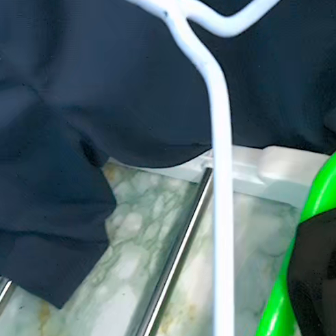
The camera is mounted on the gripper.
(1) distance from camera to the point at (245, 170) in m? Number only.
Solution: 0.429
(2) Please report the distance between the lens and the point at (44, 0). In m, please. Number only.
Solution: 0.274
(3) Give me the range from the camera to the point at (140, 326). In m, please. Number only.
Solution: 0.389
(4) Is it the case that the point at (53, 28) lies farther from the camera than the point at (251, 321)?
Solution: No.
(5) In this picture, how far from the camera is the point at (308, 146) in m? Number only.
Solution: 0.403
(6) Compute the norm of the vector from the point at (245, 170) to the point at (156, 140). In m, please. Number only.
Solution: 0.090
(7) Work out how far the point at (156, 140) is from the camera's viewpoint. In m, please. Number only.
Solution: 0.403
